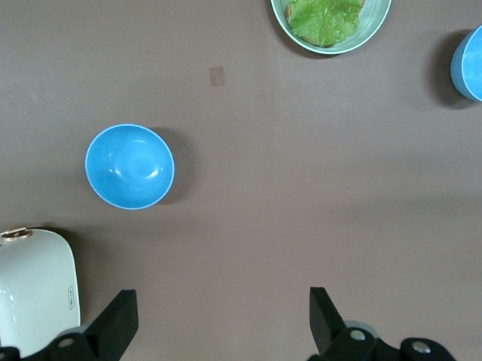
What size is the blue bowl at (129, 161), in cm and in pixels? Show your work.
True size ≈ 13.3 cm
Edges: (85, 166), (174, 166)
Apparent size = 174 − 85 = 89 px
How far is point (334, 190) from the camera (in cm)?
54.0
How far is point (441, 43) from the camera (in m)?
0.50
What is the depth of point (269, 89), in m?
0.49
